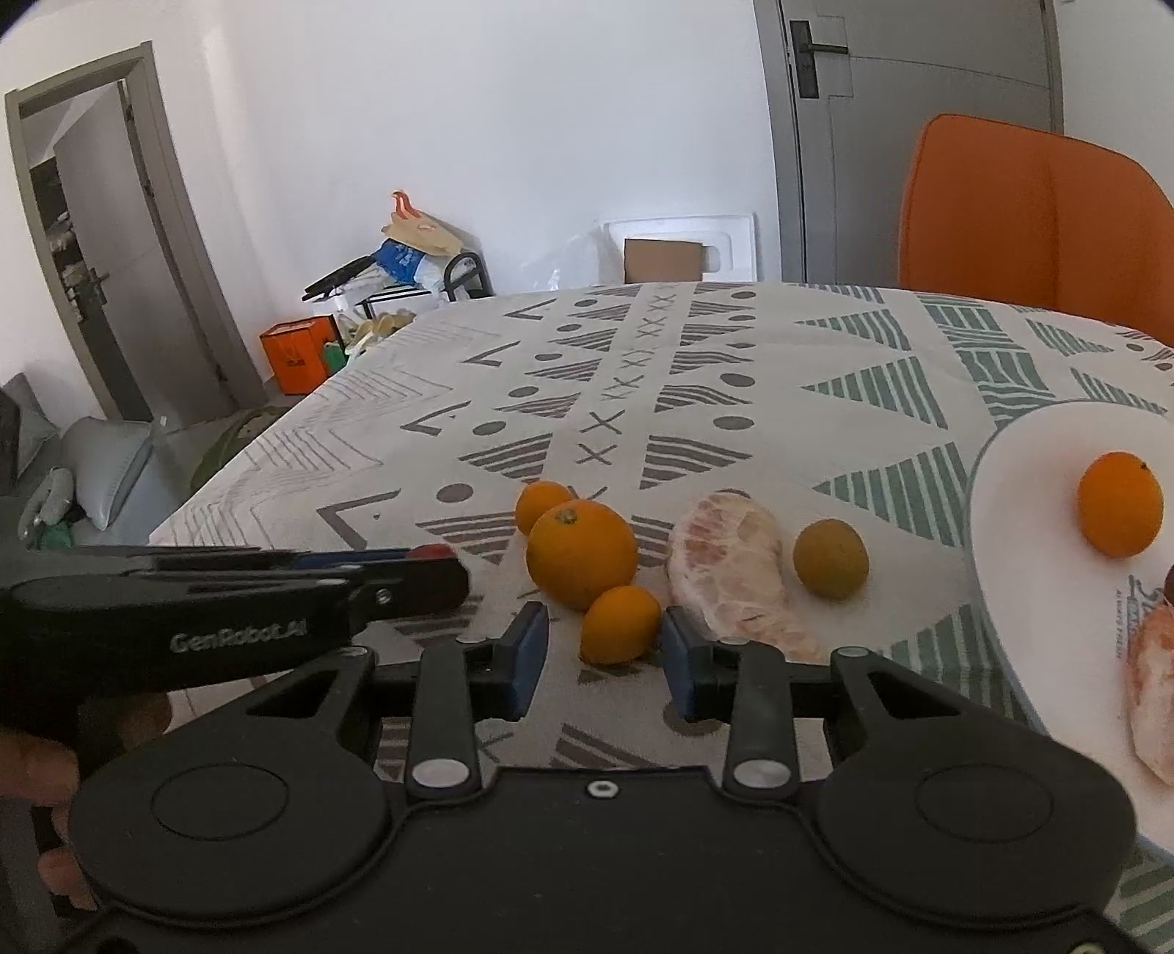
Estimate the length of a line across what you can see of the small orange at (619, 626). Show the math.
Physical size ≈ 2.6 cm
Edges: (615, 666), (625, 585)
Apparent size = sqrt((625 - 615)^2 + (666 - 585)^2) = 82 px
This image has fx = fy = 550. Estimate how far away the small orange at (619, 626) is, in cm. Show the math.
Depth = focal length * physical size / apparent size = 550 * 2.6 / 82 = 17.4 cm
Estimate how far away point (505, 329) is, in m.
0.425
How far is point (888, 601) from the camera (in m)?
0.169
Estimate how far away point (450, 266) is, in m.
1.657
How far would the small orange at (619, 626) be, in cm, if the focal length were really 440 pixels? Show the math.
Depth = focal length * physical size / apparent size = 440 * 2.6 / 82 = 14.0 cm
